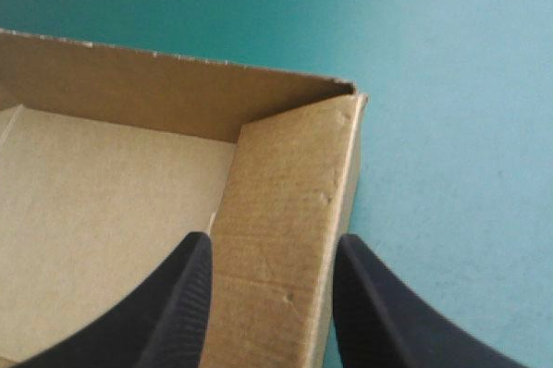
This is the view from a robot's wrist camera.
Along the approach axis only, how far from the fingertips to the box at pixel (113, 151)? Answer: 21.5 cm
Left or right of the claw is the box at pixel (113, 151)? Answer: Left
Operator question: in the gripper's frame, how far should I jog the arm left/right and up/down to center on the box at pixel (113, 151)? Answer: Left by 11.7 cm and down by 5.1 cm
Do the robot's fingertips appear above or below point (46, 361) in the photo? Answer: Above
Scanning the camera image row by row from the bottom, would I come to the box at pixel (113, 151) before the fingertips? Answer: No
